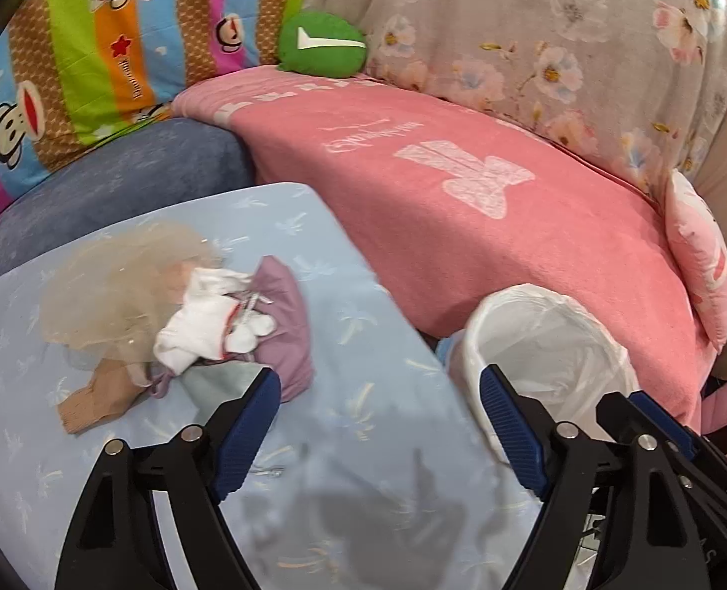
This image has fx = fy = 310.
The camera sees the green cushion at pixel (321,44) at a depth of 84.1 cm.
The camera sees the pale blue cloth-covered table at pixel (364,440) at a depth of 22.9 cm.
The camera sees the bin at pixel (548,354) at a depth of 39.0 cm.
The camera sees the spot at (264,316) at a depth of 24.7 cm.
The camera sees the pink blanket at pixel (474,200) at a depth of 41.2 cm.
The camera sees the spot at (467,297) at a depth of 43.3 cm.
